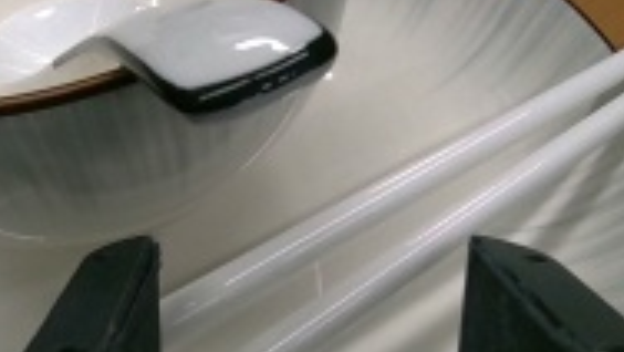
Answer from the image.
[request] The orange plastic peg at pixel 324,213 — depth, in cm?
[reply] No orange plastic peg in this image
[request] camera to the point at 433,61 distance pls
Measure in cm.
[reply] About 18.5 cm
[request] camera to the white spoon at pixel 200,38 distance pls
Measure in cm.
[reply] About 7.2 cm
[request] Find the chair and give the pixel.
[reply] Chair not found
